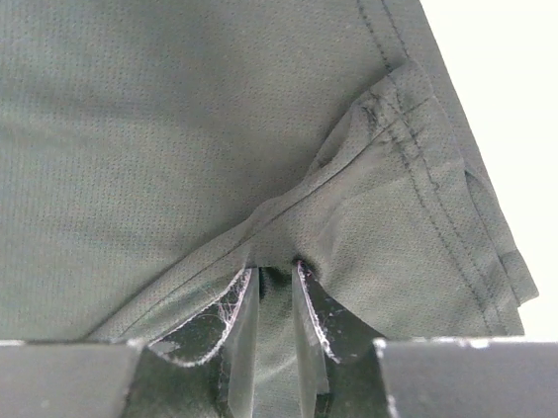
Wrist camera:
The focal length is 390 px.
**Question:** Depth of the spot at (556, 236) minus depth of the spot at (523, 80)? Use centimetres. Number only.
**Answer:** 2.5

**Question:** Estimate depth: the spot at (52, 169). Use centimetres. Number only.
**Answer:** 12.8

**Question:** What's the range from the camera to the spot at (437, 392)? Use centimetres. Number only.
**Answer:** 3.2

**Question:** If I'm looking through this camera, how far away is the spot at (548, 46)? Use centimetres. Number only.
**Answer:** 13.8

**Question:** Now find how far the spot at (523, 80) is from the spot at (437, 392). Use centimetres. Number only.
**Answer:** 14.7

